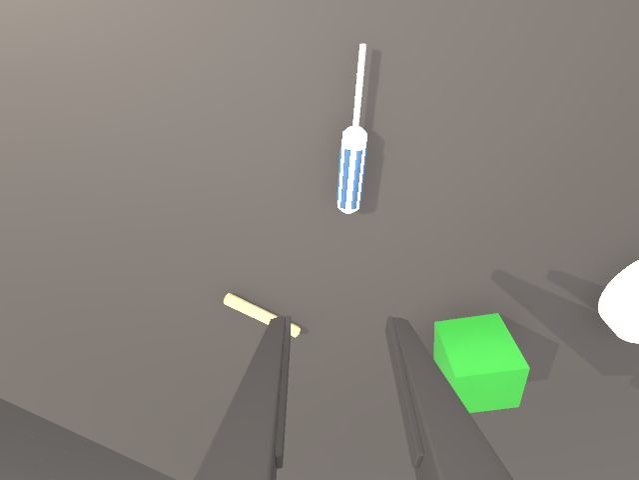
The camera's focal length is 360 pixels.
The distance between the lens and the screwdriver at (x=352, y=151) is 7.7 inches.
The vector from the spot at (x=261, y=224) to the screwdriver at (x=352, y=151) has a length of 3.1 inches.
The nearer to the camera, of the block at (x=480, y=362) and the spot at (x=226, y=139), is the spot at (x=226, y=139).
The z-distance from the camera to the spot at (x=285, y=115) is 7.8 inches.
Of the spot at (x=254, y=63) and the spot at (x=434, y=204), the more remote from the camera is the spot at (x=434, y=204).
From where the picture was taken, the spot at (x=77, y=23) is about 6.7 inches away.
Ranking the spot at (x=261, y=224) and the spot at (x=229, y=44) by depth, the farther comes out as the spot at (x=261, y=224).
